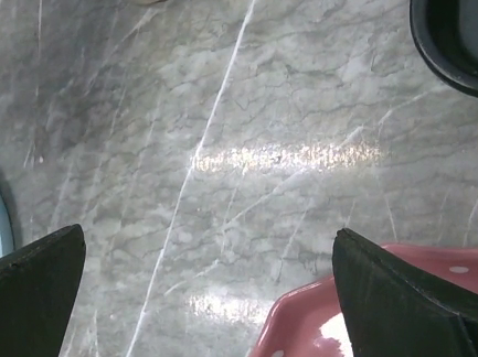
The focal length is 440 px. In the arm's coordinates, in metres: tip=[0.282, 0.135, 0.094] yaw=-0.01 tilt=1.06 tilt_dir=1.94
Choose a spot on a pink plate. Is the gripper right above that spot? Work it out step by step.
Pink plate: pixel (304, 347)
Going straight down, the gripper lands at: (305, 230)
Offset right in the picture ≈ 0.003 m
Offset up in the picture ≈ -0.055 m
Picture right, in the arm's axes = (cos(yaw), sin(yaw)) = (cos(-0.01), sin(-0.01)) = (1.000, -0.010)
Picture up, in the arm's axes = (-sin(yaw), cos(yaw)) = (0.010, 1.000)
Move = offset right × picture right + offset up × picture up = 0.003 × (1.000, -0.010) + (-0.055) × (0.010, 1.000) = (0.002, -0.055) m
Target = tip + move = (0.282, 0.135) + (0.002, -0.055) = (0.284, 0.080) m
Length of the move = √(0.002² + (-0.055)²) = 0.055 m
Lined up (within 0.02 m)? 0.055 ≥ 0.02, so no
